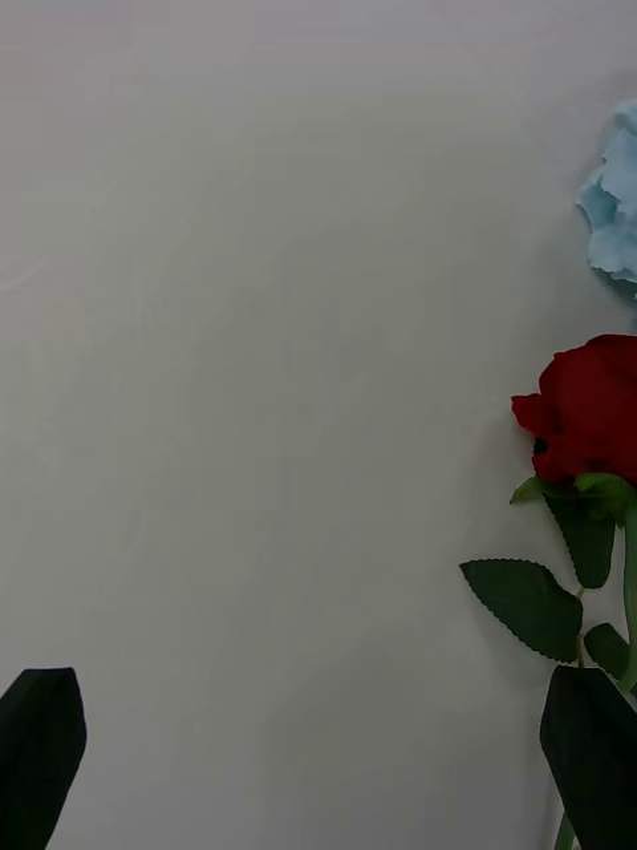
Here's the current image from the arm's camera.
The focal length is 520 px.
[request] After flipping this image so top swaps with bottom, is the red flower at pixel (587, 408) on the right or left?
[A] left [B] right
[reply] B
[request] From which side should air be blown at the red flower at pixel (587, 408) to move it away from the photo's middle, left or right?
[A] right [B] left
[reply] B
